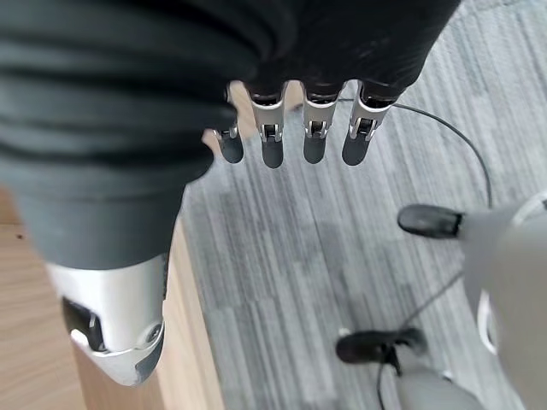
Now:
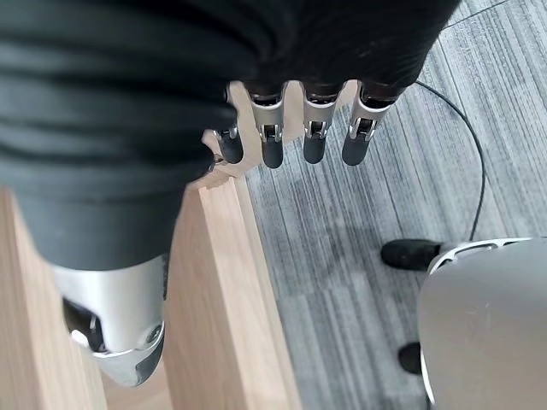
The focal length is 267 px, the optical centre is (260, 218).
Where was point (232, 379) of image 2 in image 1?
[155, 397]
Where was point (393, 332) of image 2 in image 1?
[312, 341]
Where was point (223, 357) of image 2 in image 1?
hidden
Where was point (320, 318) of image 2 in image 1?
[246, 329]
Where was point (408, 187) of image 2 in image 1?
[326, 203]
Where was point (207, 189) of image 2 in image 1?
hidden
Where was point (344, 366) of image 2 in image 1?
[268, 375]
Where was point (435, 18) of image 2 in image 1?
on the gripper
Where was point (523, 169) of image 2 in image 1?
[422, 190]
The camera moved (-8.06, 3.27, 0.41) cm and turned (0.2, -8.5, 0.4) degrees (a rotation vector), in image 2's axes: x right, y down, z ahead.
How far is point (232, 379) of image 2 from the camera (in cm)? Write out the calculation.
Match in image 1: (155, 397)
Lens distortion: small
Corrected for the turn = (155, 397) rotated by (-0.2, 8.5, -0.4) degrees = (200, 391)
Parallax in x = 200 - 232 = -32 px
Pixels from centre = 200 - 260 = -60 px
Depth = (focal length * move right - pixels from centre * move ahead) / parallax = (267 * (-8.06) - (-60) * 0.41) / (-32) = (-2152.02 - (-24.6)) / (-32) = -2127.42 / (-32) = 66.5 cm
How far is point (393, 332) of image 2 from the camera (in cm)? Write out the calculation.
Match in image 1: (312, 341)
Lens distortion: small
Corrected for the turn = (312, 341) rotated by (-0.2, 8.5, -0.4) degrees = (356, 347)
Parallax in x = 356 - 393 = -37 px
Pixels from centre = 356 - 260 = 96 px
Depth = (focal length * move right - pixels from centre * move ahead) / parallax = (267 * (-8.06) - 96 * 0.41) / (-37) = (-2152.02 - 39.36) / (-37) = -2191.38 / (-37) = 59.2 cm
